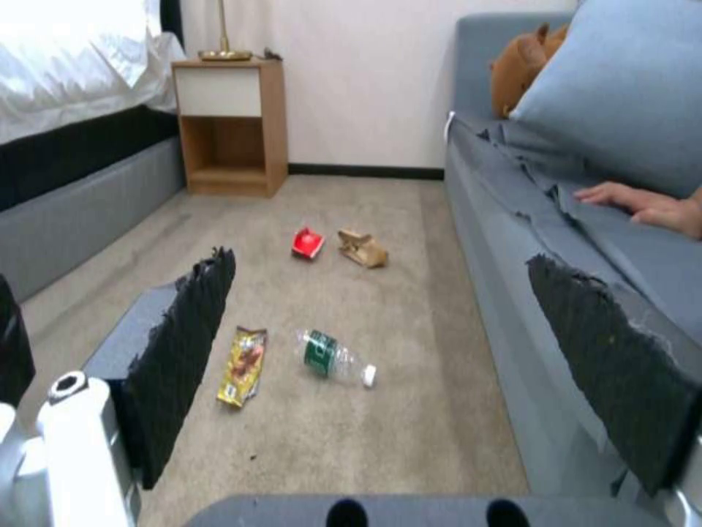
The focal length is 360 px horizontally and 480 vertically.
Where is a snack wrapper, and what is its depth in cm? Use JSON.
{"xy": [244, 365], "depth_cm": 78.0}
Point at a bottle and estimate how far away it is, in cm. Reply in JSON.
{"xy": [332, 356], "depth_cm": 73.7}
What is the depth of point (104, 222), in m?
1.21
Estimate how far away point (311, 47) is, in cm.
172.5
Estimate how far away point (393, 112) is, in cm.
175.8
